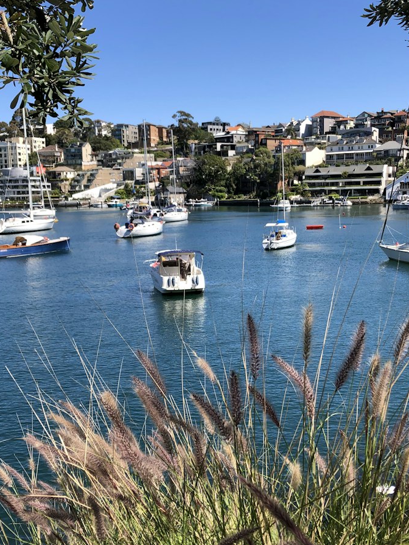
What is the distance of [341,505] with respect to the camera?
7.17 feet

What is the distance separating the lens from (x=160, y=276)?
78.2ft

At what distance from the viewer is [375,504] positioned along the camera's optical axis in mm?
2323

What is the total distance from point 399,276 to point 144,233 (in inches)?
1128

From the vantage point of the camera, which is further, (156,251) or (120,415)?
(156,251)

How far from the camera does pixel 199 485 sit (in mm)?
2368

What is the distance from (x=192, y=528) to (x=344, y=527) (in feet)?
1.75

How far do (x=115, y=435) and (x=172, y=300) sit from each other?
68.4 ft

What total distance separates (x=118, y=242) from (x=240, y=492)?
4866cm

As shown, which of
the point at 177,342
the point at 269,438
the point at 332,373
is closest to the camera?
the point at 269,438

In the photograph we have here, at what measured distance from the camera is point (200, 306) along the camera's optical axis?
21948mm

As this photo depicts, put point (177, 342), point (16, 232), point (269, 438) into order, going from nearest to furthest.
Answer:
point (269, 438)
point (177, 342)
point (16, 232)

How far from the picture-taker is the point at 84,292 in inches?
1009

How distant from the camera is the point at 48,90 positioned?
255 centimetres

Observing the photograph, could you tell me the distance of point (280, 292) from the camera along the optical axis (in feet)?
79.0

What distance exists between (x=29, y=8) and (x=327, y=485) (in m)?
2.40

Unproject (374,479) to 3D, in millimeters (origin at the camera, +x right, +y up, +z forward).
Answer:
(587, -716, 2099)

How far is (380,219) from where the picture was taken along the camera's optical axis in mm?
62971

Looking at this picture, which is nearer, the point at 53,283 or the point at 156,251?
the point at 53,283

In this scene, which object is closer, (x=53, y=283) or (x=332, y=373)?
(x=332, y=373)

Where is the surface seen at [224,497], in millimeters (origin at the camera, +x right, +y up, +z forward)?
(80, -878, 2380)

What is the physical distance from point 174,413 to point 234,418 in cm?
86

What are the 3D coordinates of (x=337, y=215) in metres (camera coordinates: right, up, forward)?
(16.09, 6.86, 73.89)
